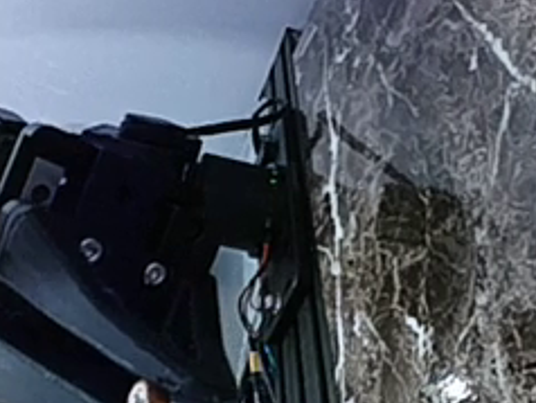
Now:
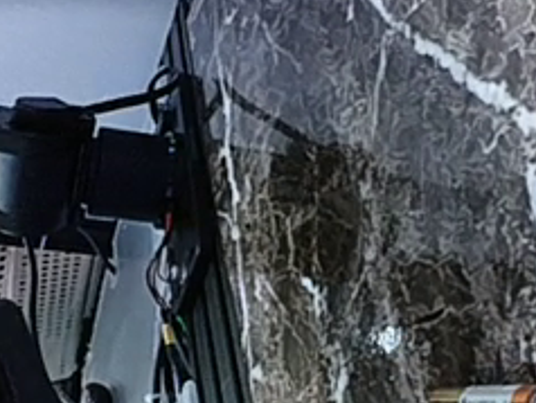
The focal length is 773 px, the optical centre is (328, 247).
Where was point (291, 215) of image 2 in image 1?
[399, 255]
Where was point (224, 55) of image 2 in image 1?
[333, 92]
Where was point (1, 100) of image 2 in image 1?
[104, 117]
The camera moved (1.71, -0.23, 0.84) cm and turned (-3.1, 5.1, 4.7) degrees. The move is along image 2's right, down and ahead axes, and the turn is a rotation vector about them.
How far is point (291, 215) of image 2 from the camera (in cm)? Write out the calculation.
Same point in image 1: (399, 255)
Lens distortion: small
With the camera's turn undone = (399, 255) rotated by (3.1, -5.1, -4.7) degrees = (329, 210)
Disparity in x = 329 - 291 = 38 px
Pixels from centre = 329 - 328 = 1 px
Depth = (focal length * move right - pixels from centre * move ahead) / disparity = (773 * 1.71 - 1 * 0.84) / 38 = (1321.83 - 0.84) / 38 = 1320.99 / 38 = 34.8 cm
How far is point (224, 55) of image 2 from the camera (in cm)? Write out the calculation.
Same point in image 1: (333, 92)
Lens distortion: too large to triangulate
Estimated depth ≈ 49.3 cm
